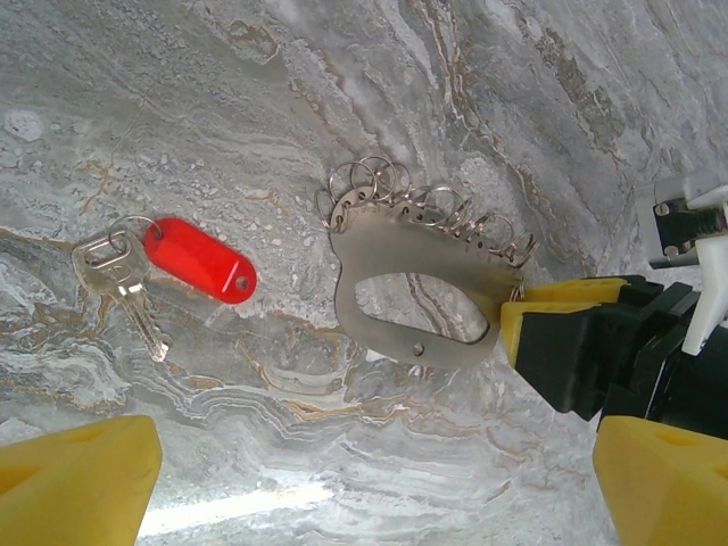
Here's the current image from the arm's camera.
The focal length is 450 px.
<question>Is the keys at column 120, row 276 right of the gripper or left of it?</question>
<answer>left</answer>
<question>Camera view: the red tag at column 203, row 261 left or right of the gripper?</question>
<answer>left</answer>
<question>How far to go forward till I'm level with the red tag at column 203, row 261?</question>
<answer>9.7 cm</answer>
